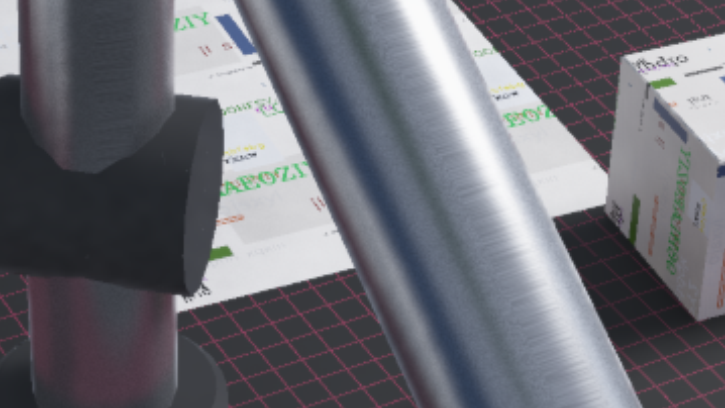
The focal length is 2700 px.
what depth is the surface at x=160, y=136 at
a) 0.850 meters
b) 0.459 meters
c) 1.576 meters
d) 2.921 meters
a
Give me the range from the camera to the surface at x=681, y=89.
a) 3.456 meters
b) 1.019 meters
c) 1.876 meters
b
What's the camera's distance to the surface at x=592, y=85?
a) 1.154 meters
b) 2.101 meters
a
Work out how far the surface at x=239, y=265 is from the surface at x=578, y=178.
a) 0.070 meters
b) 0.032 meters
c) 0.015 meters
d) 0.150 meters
d
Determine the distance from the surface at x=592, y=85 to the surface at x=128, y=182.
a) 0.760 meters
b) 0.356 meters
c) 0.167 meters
b
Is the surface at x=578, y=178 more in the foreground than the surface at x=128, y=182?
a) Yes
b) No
b
